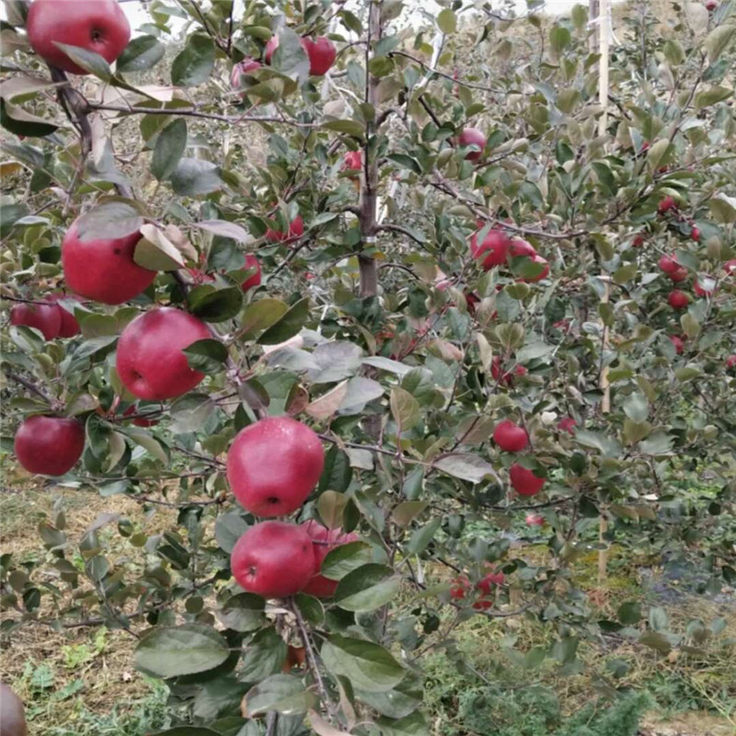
is the ripe red apple at pixel column 274, row 465 thinner than 3 cm across
True or false?
False.
Wider than 6 cm? I mean the green leaf at pixel column 180, row 650. True or false?
False.
What depth would a depth sensor at the camera report for the green leaf at pixel column 180, row 650?
97.2 cm.
Length of the green leaf at pixel column 180, row 650?
7.5 cm.
What's the camera's distance to the ripe red apple at pixel column 274, row 465?
92.6 cm.
